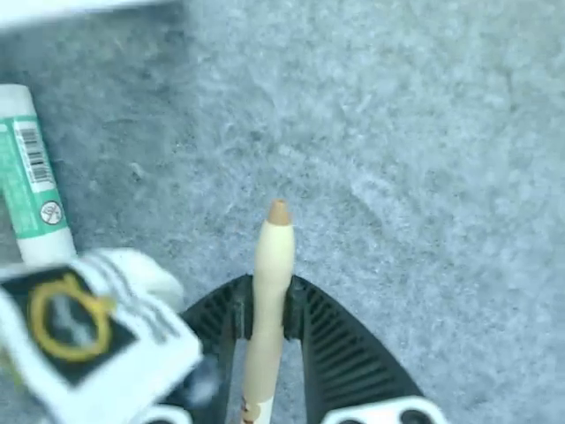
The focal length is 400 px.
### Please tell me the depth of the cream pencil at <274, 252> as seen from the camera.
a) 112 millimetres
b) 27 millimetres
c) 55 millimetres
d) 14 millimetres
a) 112 millimetres

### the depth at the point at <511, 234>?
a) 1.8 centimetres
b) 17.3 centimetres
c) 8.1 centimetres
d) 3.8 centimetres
b) 17.3 centimetres

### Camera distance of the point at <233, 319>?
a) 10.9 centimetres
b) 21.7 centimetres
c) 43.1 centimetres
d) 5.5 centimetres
a) 10.9 centimetres

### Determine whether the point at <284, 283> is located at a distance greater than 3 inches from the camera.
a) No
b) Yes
b) Yes

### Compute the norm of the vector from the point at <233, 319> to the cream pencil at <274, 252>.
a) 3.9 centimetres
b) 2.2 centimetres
b) 2.2 centimetres

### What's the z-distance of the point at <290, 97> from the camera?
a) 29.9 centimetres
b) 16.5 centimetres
b) 16.5 centimetres

